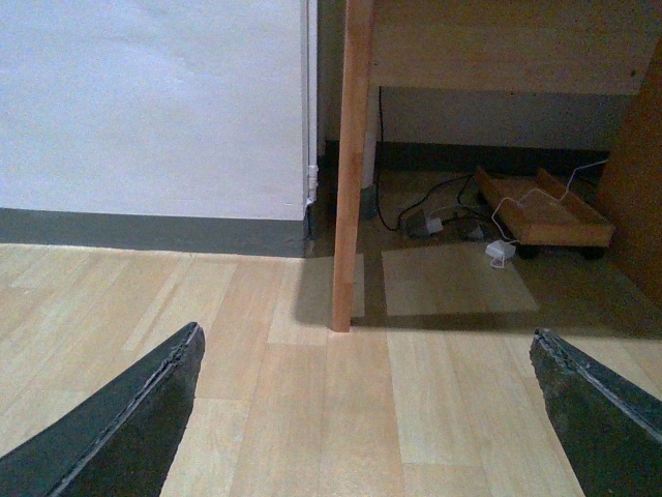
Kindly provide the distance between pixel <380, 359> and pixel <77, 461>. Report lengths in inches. 30 in
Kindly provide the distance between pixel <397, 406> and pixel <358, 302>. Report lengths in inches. 11 in
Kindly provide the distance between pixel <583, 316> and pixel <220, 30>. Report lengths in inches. 39 in
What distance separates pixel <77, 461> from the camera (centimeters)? 6 cm
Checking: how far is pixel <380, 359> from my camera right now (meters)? 0.80 m
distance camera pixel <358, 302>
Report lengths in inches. 37 in
